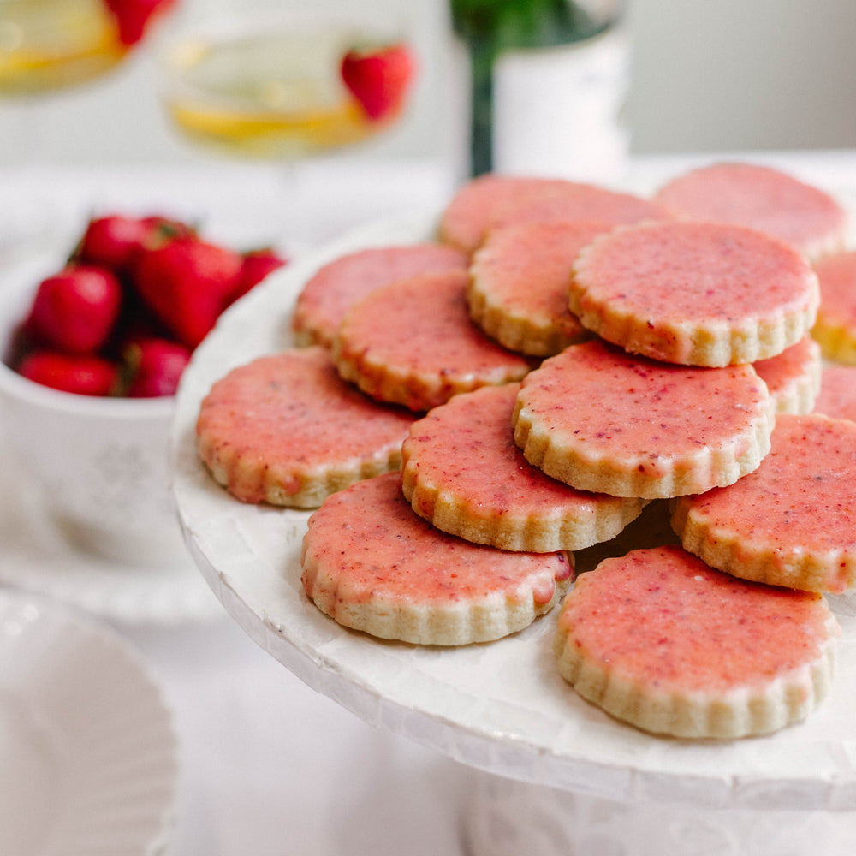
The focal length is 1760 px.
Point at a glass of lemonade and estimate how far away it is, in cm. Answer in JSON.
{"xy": [269, 84], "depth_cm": 74.0}
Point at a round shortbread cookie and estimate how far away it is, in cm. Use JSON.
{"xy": [693, 646], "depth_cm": 38.0}
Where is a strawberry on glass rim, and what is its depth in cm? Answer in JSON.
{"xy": [379, 78], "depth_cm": 68.2}
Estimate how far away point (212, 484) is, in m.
0.431
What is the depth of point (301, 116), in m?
0.703
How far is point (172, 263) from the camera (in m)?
0.576
